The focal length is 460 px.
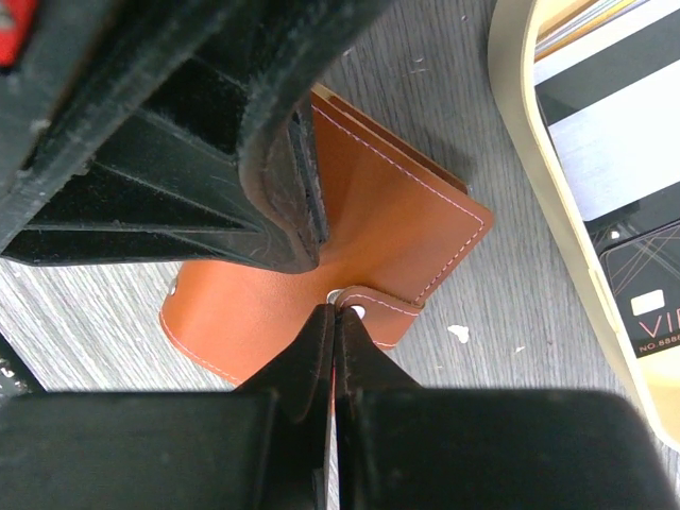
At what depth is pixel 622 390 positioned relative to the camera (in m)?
0.202

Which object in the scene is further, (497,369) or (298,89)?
(497,369)

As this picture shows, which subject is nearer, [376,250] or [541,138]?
[541,138]

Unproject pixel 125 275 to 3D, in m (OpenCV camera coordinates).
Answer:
(-0.085, 0.008, 0.181)

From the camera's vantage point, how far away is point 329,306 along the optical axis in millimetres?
143

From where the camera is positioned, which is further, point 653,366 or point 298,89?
point 653,366

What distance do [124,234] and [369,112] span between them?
0.277 ft

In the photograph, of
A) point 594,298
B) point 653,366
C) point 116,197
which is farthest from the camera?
point 653,366

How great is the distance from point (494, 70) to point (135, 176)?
0.096m

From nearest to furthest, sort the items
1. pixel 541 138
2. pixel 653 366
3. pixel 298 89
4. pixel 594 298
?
1. pixel 298 89
2. pixel 541 138
3. pixel 594 298
4. pixel 653 366

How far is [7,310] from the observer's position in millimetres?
191

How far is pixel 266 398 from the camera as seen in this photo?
3.9 cm

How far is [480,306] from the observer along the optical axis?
0.183m

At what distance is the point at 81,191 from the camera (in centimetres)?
8.2

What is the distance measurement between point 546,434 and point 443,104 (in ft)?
0.433

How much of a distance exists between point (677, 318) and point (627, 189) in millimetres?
64

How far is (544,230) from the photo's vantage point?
167 millimetres

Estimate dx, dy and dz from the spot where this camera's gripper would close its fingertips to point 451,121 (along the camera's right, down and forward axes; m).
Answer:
(0.039, -0.063, 0.001)

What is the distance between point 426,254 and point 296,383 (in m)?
0.074

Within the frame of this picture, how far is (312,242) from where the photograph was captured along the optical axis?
120 mm

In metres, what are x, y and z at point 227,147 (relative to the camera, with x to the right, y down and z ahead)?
(-0.014, -0.013, 0.057)

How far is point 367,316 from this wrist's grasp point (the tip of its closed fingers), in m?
0.012

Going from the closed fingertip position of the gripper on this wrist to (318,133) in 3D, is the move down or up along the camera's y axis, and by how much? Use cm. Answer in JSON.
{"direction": "up", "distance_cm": 5.4}

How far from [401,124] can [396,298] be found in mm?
57

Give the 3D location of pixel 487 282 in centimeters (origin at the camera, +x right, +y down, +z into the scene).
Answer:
(5.7, 1.1, 17.8)

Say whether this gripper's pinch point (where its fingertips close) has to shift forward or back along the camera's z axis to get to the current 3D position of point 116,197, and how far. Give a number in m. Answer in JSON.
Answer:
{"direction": "back", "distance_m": 0.063}

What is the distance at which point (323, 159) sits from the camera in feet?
0.432
